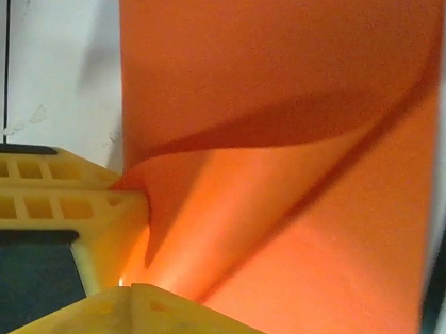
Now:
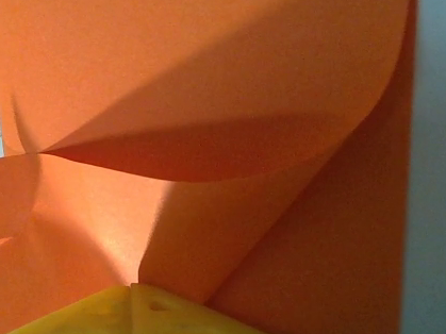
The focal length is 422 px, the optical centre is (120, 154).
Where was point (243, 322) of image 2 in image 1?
on the gripper
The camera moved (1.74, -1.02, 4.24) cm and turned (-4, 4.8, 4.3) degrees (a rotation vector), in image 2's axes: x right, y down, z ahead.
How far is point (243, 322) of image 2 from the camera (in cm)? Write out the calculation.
Same point in image 1: it moves with the camera, so can't triangulate
Estimated depth ≈ 7.4 cm
